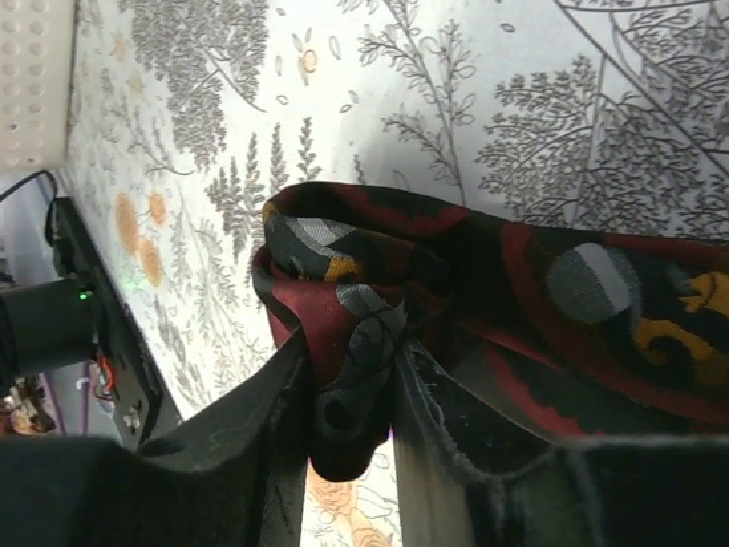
[request] Estimate how far from the lens point (x=146, y=310) is.
[reply] 14.2 inches
[request] Distance of point (x=426, y=328) from the lens?
[reply] 5.6 inches
[request] how much further back is point (x=449, y=145) compared to point (x=704, y=28)
[reply] 2.0 inches
